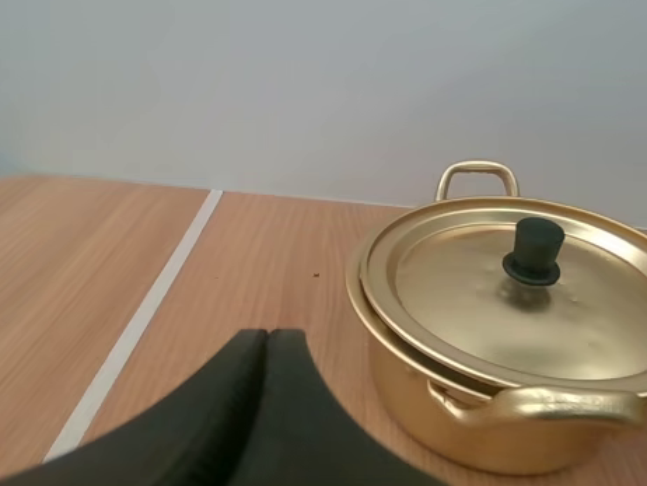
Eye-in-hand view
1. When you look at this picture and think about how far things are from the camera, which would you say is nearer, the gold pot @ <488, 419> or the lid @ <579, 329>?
The gold pot.
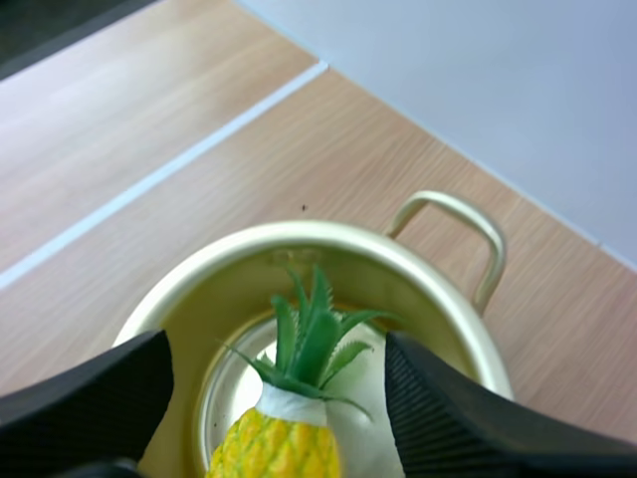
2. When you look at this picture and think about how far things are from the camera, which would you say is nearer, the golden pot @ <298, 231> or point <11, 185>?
The golden pot @ <298, 231>.
